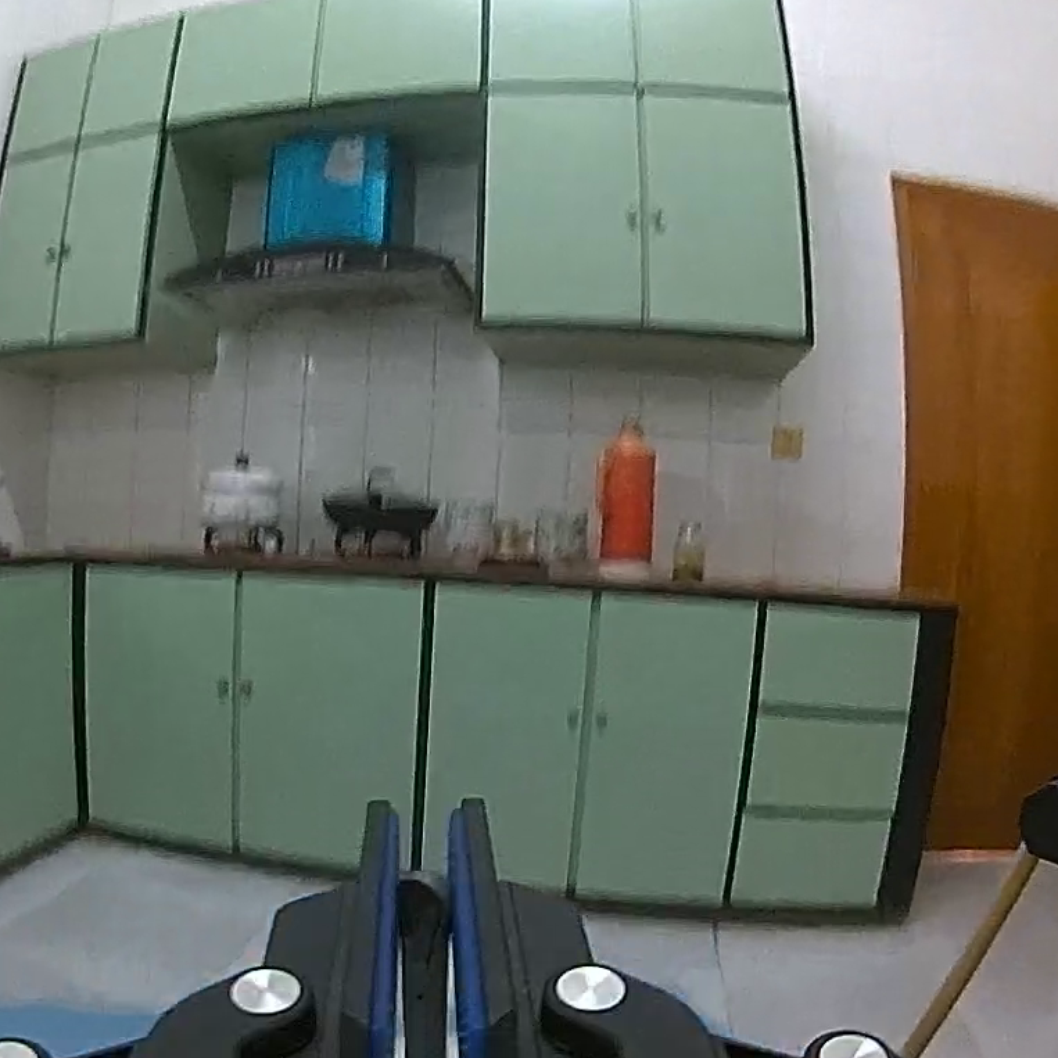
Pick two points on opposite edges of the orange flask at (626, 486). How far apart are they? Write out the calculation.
Real size ≈ 32.1 cm
Opposite edges: (626, 420), (626, 565)
Apparent size = 565 − 420 = 145 px
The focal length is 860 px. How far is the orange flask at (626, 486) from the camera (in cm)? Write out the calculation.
Distance from the camera = focal length × real size / apparent size = 860 × 32.1 / 145 = 190.4 cm
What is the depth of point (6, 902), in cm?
168.3
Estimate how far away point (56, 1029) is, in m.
0.508
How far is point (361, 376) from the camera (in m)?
2.394
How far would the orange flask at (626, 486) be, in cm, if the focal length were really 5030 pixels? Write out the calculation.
Distance from the camera = focal length × real size / apparent size = 5030 × 32.1 / 145 = 1113.5 cm
